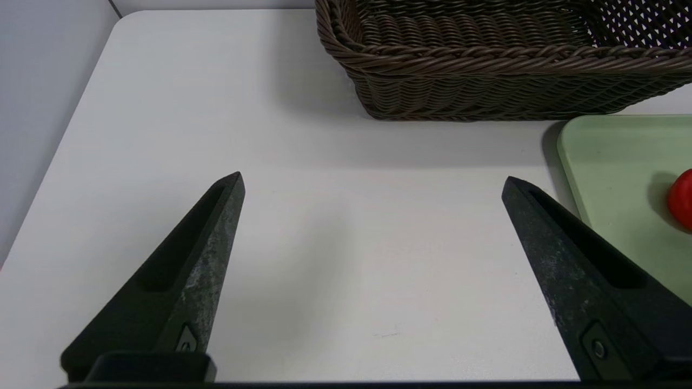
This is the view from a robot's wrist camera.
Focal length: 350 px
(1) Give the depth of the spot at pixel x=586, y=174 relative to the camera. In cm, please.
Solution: Estimated at 28 cm.
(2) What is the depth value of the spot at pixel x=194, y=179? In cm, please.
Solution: Approximately 29 cm.
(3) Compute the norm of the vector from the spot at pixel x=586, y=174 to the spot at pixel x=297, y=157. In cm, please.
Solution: About 24 cm, straight-line.
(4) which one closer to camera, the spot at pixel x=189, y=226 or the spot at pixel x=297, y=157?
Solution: The spot at pixel x=189, y=226.
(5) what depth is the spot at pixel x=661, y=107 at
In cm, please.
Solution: About 32 cm.
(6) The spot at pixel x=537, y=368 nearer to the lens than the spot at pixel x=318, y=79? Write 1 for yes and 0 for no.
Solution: 1
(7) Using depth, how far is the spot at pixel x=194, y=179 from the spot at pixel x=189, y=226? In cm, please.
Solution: Around 21 cm, point to point.
